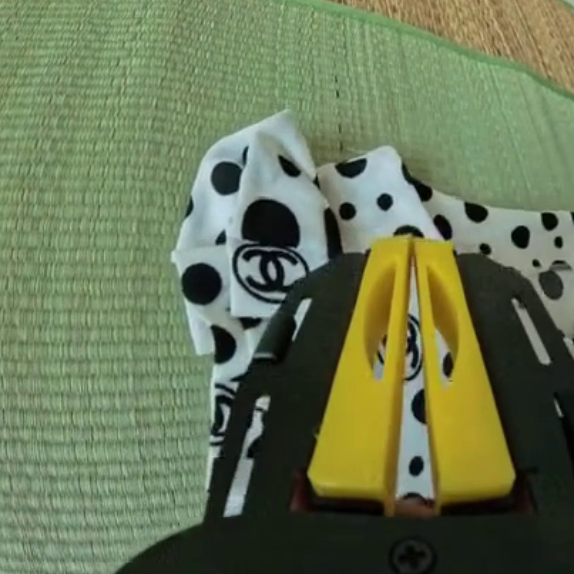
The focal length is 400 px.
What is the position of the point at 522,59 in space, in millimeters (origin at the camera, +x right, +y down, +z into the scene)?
(242, -253, 340)

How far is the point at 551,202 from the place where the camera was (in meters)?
0.283

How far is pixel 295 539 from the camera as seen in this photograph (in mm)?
55

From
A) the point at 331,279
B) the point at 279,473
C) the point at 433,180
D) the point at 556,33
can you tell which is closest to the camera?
the point at 279,473

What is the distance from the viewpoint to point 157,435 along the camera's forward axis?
7.18 inches

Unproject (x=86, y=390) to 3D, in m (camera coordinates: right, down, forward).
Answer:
(-0.096, 0.048, 0.179)

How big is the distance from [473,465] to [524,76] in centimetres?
41.9

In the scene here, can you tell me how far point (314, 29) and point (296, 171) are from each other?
0.157 meters

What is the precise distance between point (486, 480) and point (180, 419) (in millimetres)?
156

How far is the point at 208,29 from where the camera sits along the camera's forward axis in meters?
0.241

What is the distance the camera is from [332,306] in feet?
0.319

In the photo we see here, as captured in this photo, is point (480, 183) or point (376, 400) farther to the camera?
point (480, 183)

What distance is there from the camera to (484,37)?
32.9 cm

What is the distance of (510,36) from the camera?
1.132 ft

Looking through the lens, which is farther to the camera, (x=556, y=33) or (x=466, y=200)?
(x=556, y=33)

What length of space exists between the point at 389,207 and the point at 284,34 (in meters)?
0.153

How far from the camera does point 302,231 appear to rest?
7.42 inches

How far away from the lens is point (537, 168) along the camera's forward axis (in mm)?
290

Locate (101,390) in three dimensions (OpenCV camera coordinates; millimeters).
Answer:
(-88, 48, 181)

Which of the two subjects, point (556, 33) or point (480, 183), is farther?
point (556, 33)

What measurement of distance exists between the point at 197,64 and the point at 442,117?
0.597 feet

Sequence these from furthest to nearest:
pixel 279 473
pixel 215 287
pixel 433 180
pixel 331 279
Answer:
pixel 433 180 → pixel 215 287 → pixel 331 279 → pixel 279 473

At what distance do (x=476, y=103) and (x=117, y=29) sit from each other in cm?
28.4
